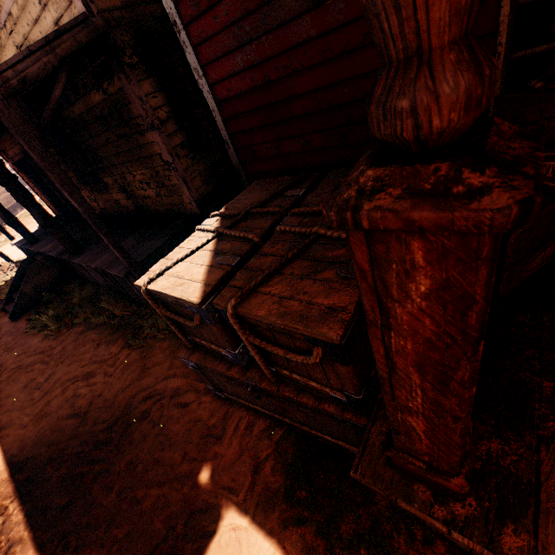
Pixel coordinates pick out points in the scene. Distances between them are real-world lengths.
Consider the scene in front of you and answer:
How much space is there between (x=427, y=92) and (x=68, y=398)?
5.80 metres

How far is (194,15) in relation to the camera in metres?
3.26

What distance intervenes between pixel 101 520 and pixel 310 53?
5304mm

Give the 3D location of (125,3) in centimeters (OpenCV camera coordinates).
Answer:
(-233, -419, 425)

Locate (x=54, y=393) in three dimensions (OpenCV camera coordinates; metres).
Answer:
(-3.70, 1.92, 4.60)

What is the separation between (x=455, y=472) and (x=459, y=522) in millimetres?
302

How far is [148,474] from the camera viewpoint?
3.04m

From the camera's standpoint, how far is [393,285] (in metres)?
0.69

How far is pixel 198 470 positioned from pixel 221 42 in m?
4.85

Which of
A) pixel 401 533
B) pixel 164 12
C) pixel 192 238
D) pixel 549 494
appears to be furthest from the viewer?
pixel 164 12

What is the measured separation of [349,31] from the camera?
2.61 m

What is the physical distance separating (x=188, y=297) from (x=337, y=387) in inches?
49.0

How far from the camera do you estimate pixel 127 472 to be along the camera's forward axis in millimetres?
3154

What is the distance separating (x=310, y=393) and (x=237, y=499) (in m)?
1.39

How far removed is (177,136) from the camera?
5195 millimetres

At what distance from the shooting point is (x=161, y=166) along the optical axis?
5.46m

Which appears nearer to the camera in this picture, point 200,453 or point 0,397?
point 200,453

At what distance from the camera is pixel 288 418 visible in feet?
9.18

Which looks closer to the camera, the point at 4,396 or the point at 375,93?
the point at 375,93

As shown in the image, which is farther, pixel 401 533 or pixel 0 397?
pixel 0 397

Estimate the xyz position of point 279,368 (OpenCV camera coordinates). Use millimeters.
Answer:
(17, 735, 2230)

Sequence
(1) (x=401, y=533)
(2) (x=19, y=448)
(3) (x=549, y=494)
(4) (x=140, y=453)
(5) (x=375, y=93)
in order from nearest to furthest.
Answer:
(5) (x=375, y=93) < (3) (x=549, y=494) < (1) (x=401, y=533) < (4) (x=140, y=453) < (2) (x=19, y=448)

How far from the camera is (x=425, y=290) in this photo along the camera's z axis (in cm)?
64
